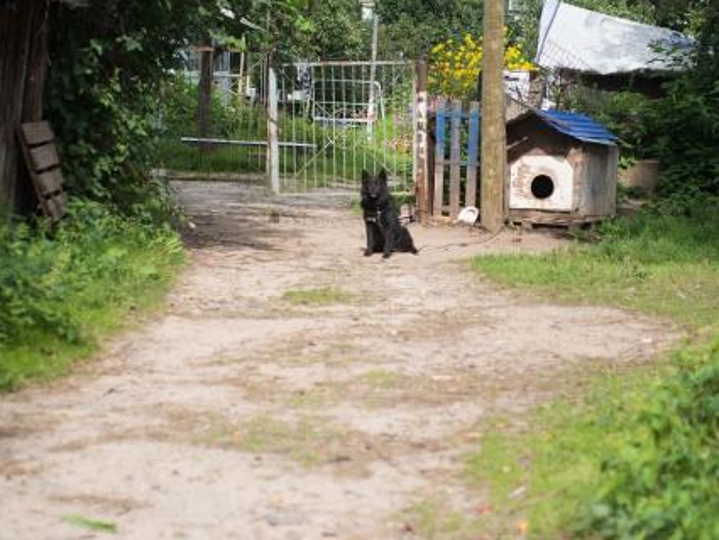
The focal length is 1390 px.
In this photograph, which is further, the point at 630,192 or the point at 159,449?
the point at 630,192

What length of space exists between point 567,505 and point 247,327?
525cm

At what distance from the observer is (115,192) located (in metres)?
14.6

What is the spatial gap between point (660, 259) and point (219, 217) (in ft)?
22.3

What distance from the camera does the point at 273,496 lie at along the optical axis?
6.21 metres

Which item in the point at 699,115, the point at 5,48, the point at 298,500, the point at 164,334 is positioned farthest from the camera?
the point at 699,115

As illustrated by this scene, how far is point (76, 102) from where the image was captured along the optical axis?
14.1 m

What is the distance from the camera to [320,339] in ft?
33.6

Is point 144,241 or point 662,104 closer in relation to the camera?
point 144,241

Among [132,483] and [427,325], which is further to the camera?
[427,325]

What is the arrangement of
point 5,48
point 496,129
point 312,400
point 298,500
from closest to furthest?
point 298,500
point 312,400
point 5,48
point 496,129

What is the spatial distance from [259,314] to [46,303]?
2.31 m

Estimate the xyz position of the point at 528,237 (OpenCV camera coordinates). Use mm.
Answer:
(2202, -418, 18025)

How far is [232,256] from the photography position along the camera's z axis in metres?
15.1

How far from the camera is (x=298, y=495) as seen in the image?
6.25 metres

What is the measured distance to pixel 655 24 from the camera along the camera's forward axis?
35170 mm

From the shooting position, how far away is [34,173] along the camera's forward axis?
1272 cm

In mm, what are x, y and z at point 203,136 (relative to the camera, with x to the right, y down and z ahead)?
(-3306, -2840, 29541)

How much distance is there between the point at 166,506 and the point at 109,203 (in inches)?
340

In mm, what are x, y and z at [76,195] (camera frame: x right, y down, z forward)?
(-2823, -744, 13918)

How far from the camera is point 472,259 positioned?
49.8ft

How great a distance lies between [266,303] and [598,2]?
37962 mm

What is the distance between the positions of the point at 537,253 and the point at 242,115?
1510 cm
